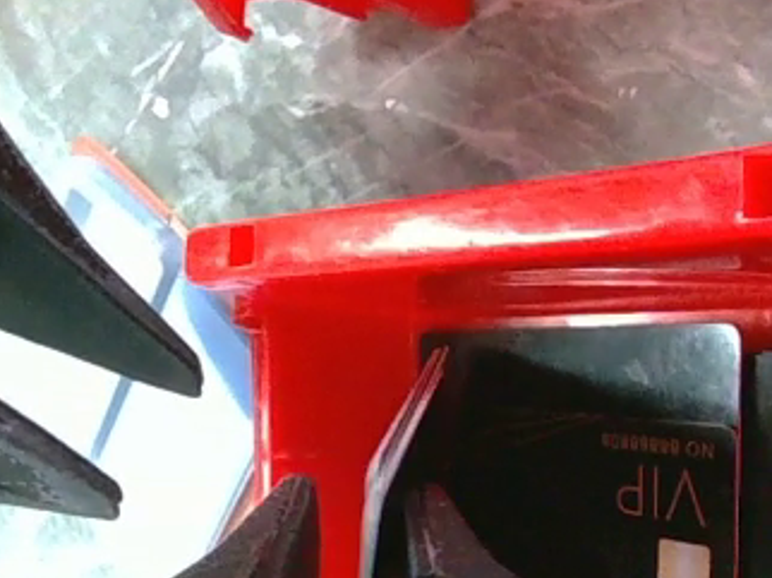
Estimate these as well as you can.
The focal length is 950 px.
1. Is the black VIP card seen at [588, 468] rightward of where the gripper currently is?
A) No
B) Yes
B
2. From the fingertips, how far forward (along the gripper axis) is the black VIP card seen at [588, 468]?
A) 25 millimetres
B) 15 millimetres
A
